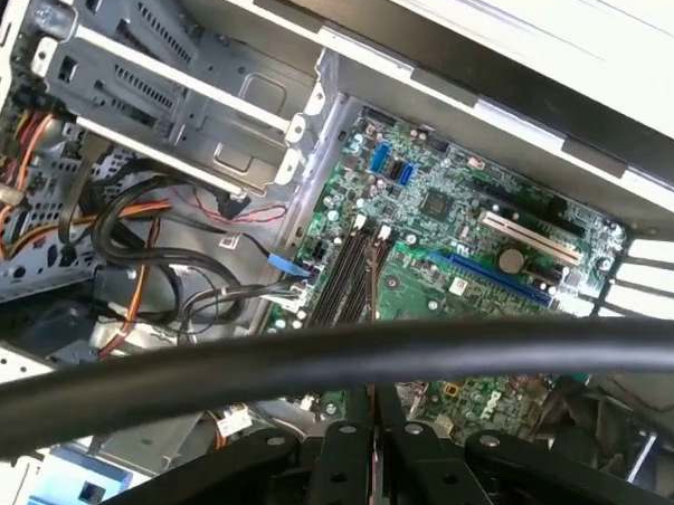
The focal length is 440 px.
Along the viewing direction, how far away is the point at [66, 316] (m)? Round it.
0.32 m.
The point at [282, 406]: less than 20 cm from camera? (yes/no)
No.
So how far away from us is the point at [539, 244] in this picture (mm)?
346 mm.
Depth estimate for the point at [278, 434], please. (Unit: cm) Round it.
11 cm.
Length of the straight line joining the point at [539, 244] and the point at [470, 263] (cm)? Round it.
6 cm.
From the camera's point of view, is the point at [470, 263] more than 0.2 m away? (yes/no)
Yes.
